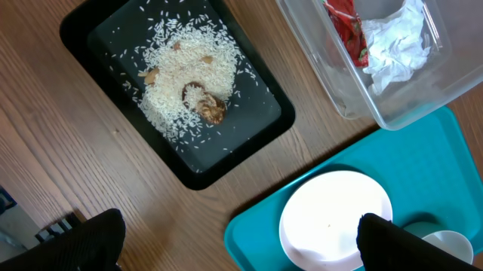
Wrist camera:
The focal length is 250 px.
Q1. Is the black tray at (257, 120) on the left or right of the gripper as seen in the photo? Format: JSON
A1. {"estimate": "right"}

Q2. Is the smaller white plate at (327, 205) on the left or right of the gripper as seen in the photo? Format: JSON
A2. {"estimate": "right"}

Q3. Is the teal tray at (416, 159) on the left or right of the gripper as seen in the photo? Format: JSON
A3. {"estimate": "right"}

